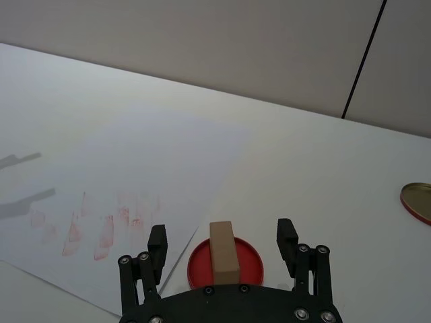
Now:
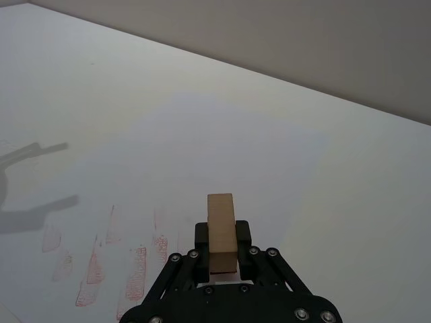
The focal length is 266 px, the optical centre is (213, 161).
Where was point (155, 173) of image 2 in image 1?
[116, 167]
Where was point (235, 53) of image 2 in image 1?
[176, 74]
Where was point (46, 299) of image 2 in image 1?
[39, 255]
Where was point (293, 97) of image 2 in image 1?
[223, 104]
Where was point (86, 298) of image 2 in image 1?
[70, 250]
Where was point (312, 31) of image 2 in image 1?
[231, 53]
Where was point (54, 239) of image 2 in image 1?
[39, 218]
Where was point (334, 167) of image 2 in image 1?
[252, 150]
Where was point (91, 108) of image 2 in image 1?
[58, 125]
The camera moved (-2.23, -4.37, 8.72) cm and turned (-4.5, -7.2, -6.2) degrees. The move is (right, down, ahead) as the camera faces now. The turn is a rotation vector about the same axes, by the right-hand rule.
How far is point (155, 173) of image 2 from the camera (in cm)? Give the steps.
In image 1: (116, 167)
Lens distortion: small
Without the rotation = (116, 167) rotated by (4.5, 7.2, 6.2) degrees = (153, 138)
Shift in y = 138 - 173 = -35 px
Pixels from centre = 138 - 161 = -23 px
Depth = (focal length × move down - pixels from centre × move ahead) / shift = (266 × (-4.37) - (-23) × 8.72) / (-35) = (-1162.42 - (-200.56)) / (-35) = -961.86 / (-35) = 27.5 cm
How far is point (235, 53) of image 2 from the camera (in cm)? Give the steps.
In image 1: (176, 74)
Lens distortion: small
Without the rotation = (176, 74) rotated by (4.5, 7.2, 6.2) degrees = (220, 49)
Shift in x = 220 - 235 = -15 px
Pixels from centre = 220 - 213 = 7 px
Depth = (focal length × move right - pixels from centre × move ahead) / shift = (266 × (-2.23) - 7 × 8.72) / (-15) = (-593.18 - 61.04) / (-15) = -654.22 / (-15) = 43.6 cm
